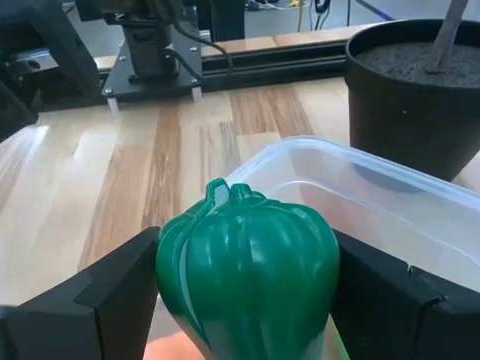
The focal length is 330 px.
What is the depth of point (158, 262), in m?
0.087
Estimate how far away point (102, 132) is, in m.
0.374
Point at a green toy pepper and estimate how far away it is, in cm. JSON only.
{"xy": [248, 255], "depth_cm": 7.5}
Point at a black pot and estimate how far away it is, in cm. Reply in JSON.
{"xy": [423, 125], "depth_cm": 20.4}
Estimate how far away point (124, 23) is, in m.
0.365
